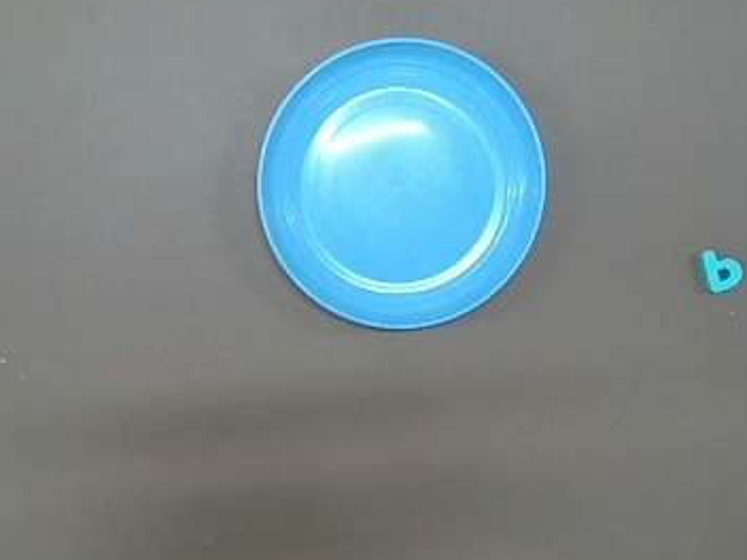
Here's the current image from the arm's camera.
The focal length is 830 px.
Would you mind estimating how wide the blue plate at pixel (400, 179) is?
Approximately 19.6 centimetres.
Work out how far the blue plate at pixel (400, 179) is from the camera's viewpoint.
Approximately 57.7 centimetres.
